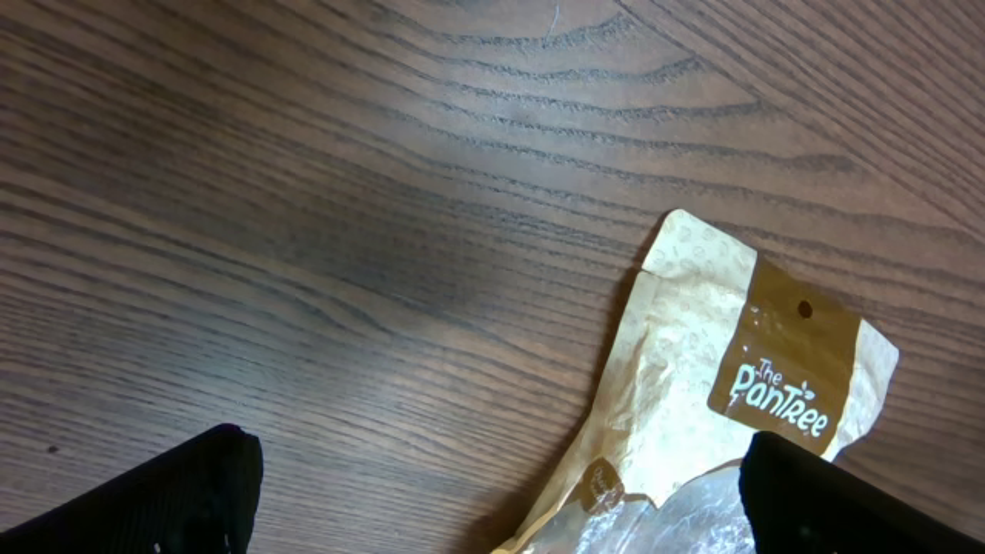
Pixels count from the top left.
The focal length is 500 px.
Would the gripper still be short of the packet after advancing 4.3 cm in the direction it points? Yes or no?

yes

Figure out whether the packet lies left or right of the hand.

right

